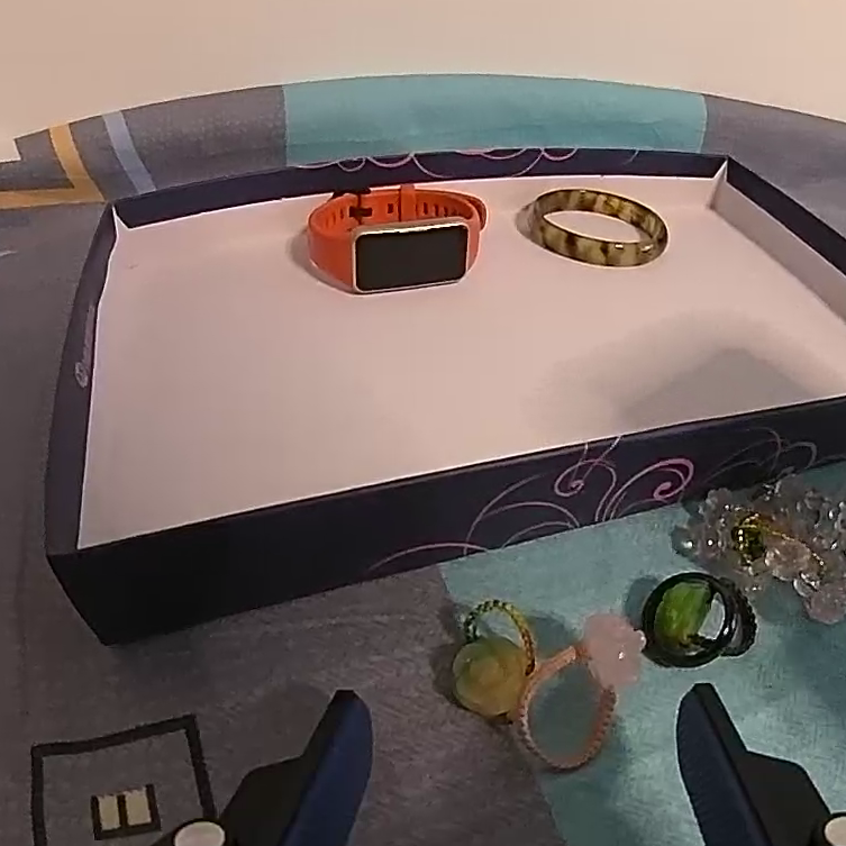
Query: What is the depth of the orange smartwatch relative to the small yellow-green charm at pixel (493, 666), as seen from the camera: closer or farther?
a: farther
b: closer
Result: a: farther
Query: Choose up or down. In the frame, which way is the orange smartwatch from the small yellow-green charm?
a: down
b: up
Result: b: up
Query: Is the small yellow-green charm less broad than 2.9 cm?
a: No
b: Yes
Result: b: Yes
